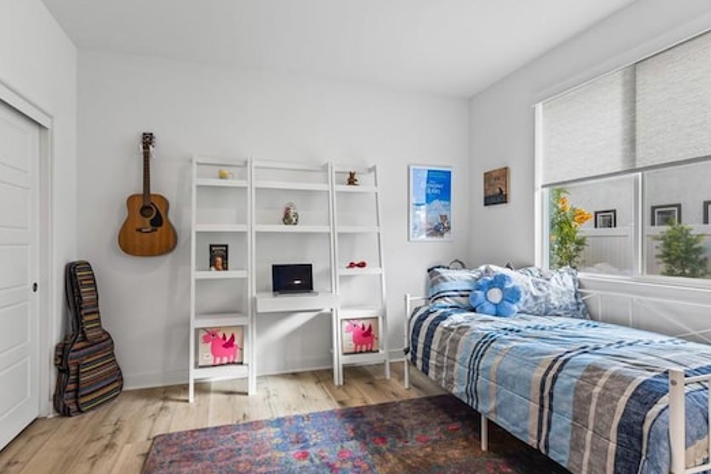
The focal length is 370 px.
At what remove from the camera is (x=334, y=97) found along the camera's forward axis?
11.2 feet

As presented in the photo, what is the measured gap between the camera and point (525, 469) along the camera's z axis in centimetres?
181

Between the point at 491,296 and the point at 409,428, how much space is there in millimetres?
1044

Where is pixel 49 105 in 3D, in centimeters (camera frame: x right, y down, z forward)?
(-192, -82, 231)

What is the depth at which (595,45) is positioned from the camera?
267 cm

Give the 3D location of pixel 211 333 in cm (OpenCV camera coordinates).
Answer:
(-108, 73, 274)

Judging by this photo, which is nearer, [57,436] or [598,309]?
[57,436]

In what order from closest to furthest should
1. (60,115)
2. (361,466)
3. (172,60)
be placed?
(361,466), (60,115), (172,60)

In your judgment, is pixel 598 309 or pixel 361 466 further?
pixel 598 309

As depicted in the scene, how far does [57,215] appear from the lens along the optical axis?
2374 mm

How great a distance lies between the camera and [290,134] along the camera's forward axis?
3.26 metres

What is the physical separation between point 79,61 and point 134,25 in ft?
2.08

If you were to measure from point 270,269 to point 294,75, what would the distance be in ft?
5.54

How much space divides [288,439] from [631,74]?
3087 mm

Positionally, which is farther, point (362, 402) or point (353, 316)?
point (353, 316)

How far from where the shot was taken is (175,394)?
106 inches

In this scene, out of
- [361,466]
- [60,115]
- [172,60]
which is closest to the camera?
[361,466]

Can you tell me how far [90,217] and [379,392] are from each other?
99.2 inches

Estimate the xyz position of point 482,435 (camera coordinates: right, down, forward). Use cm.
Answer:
(67, 105, 196)

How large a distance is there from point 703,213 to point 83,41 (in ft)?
13.5

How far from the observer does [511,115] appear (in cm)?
339

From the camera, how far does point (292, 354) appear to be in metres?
3.20

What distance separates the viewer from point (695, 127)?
2.18 meters
